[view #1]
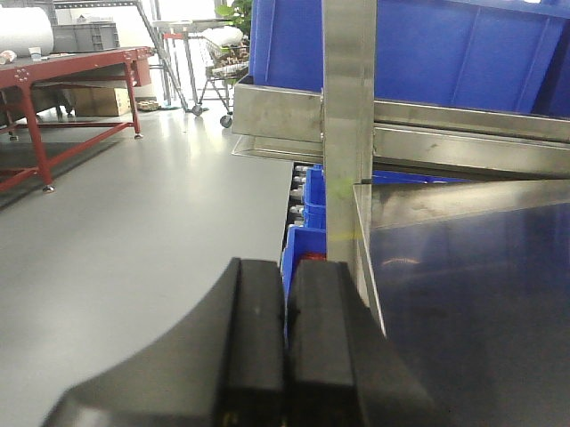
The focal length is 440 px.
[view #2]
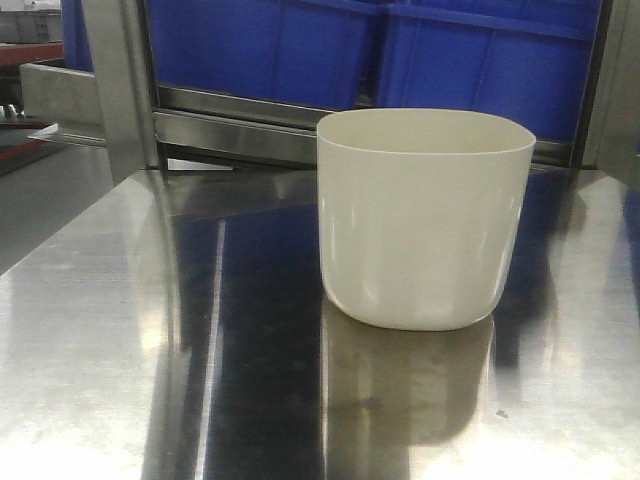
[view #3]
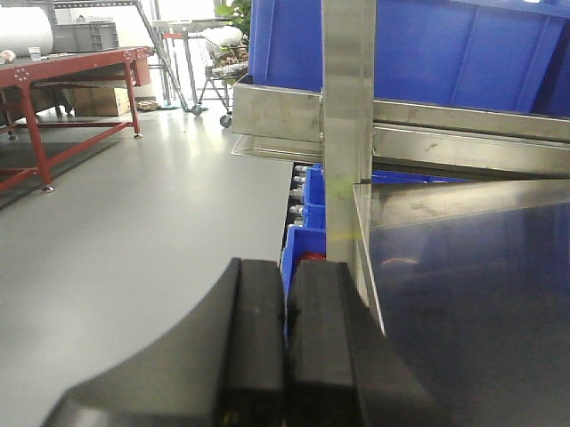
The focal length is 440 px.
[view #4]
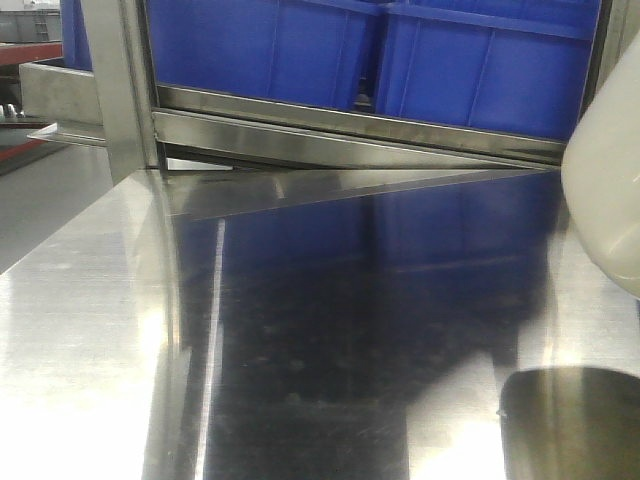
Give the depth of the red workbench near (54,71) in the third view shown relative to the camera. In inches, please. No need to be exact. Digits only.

101

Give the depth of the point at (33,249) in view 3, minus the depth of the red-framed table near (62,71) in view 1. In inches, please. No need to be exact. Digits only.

-27

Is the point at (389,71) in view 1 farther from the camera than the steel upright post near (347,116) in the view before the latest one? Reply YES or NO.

YES

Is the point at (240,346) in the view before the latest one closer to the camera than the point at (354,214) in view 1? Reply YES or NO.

YES

